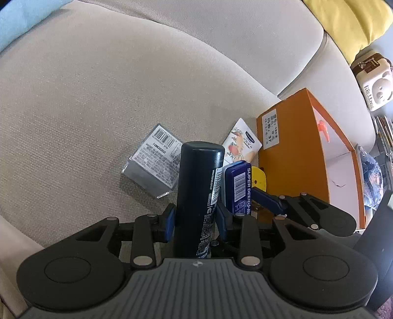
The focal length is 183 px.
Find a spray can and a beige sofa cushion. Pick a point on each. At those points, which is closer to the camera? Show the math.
Spray can: at (200, 186), depth ≈ 11.4 cm
Beige sofa cushion: at (98, 98), depth ≈ 16.7 cm
Comparison: 11.4 < 16.7
Closer: spray can
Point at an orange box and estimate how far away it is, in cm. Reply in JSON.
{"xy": [292, 157], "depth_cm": 22.3}
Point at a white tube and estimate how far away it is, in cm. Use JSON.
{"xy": [242, 144], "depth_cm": 23.8}
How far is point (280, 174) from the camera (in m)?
0.23
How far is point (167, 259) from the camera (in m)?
0.06
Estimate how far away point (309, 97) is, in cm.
23.9
